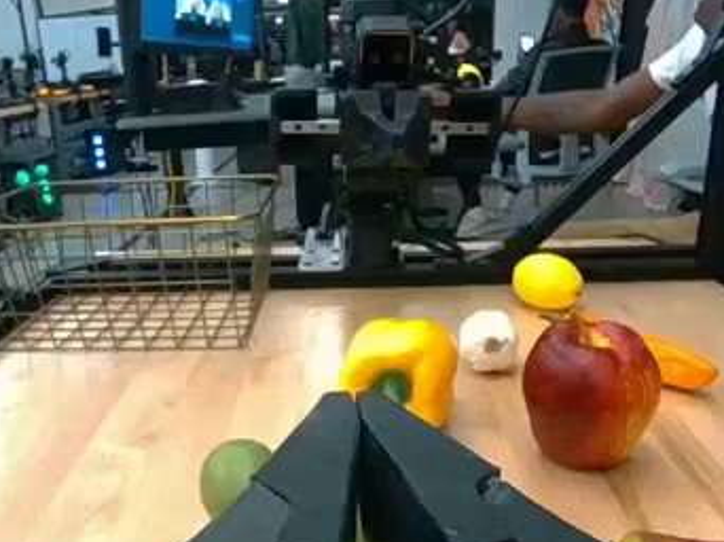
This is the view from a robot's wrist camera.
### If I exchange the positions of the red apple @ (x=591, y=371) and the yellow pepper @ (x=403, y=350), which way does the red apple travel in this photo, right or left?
left

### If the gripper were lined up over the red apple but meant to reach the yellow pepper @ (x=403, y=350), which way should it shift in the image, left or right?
left

